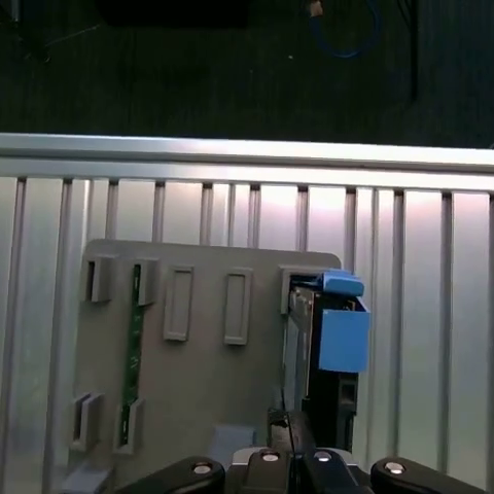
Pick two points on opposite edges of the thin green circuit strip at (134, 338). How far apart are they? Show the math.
True span ≈ 13.3 cm
Edge pixels: (126, 444), (140, 265)
Apparent span = sqrt((140 - 126)^2 + (444 - 265)^2) = 180 px
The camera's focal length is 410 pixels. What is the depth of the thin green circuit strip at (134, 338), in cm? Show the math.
Depth = focal length * true span / apparent span = 410 * 13.3 / 180 = 30.3 cm
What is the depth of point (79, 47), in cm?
117.1
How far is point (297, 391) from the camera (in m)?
0.190
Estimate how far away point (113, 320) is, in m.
0.323
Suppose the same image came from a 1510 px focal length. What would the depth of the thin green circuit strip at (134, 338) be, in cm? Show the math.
Depth = focal length * true span / apparent span = 1510 * 13.3 / 180 = 111.6 cm
